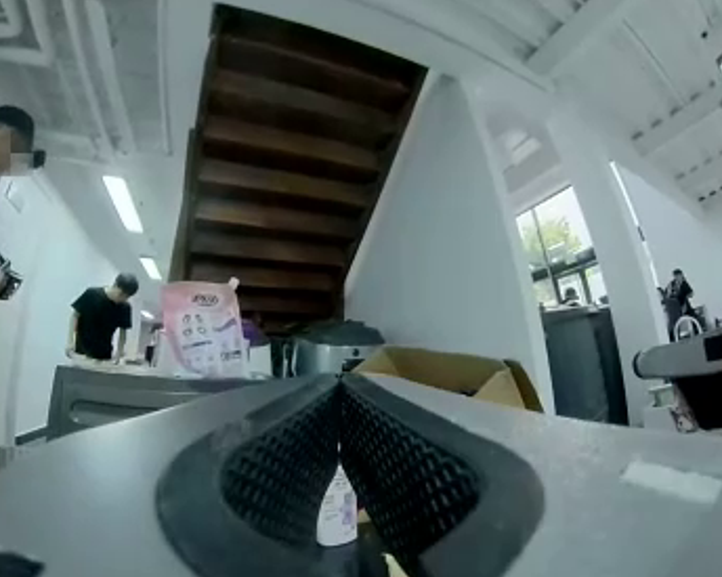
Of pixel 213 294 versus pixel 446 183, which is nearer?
pixel 213 294

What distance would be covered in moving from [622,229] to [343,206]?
1853 mm

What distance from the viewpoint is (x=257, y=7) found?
3.443 ft

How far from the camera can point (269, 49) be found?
1.323 metres

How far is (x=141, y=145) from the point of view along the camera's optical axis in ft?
6.520

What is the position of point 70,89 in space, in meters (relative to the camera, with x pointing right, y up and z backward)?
(-1.875, 1.165, -1.282)

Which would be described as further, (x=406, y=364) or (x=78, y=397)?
(x=406, y=364)

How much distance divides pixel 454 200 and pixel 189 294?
140.4 centimetres

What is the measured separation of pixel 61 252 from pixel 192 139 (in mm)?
1914

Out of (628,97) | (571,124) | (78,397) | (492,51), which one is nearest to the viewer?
(78,397)

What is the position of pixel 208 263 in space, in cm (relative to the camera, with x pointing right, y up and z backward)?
(-117.9, 16.2, -231.2)

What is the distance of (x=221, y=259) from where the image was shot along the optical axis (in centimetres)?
232.1

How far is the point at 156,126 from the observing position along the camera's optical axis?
187.4cm

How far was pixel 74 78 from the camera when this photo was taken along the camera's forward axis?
121.4 centimetres

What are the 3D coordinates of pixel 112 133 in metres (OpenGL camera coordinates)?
(-1.818, 1.041, -1.718)

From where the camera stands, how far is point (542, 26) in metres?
1.425

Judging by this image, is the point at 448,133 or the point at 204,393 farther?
the point at 448,133

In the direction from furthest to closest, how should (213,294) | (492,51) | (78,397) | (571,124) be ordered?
1. (571,124)
2. (492,51)
3. (213,294)
4. (78,397)

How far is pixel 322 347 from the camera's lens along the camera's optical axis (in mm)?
1756

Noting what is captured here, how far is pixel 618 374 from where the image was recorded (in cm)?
162.9

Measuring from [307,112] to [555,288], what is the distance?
4373 millimetres

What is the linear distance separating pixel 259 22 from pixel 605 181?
2.280 meters

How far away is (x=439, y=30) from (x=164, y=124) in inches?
73.86
